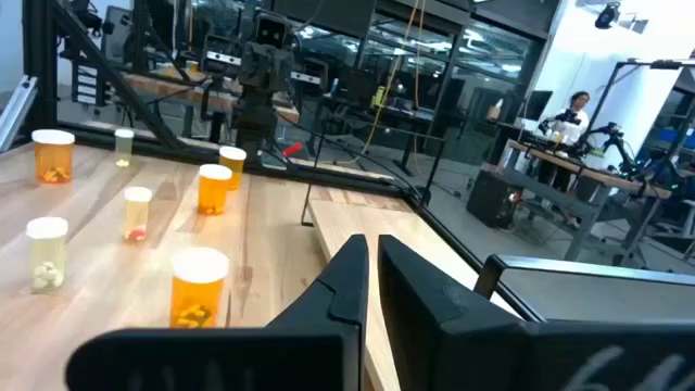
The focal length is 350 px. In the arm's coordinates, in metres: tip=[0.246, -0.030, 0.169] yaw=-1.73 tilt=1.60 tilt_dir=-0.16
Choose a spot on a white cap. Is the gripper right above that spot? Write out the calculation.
White cap: pixel (199, 262)
Going straight down, the gripper lands: below the image
Error right in the image ≈ -0.103 m
Error up in the image ≈ 0.165 m
Image right, in the arm's axes = (cos(yaw), sin(yaw)) = (cos(-1.73), sin(-1.73)) = (-0.159, -0.987)
Image up, in the arm's axes = (-sin(yaw), cos(yaw)) = (0.987, -0.159)
Move = error right × image right + error up × image up = -0.103 × (-0.159, -0.987) + 0.165 × (0.987, -0.159) = (0.179, 0.075) m
New position = tip + move = (0.246, -0.030) + (0.179, 0.075) = (0.425, 0.045) m
Distance to move = √(0.179² + 0.075²) = 0.194 m
Lined up (within 0.02 m)? 0.194 ≥ 0.02, so no
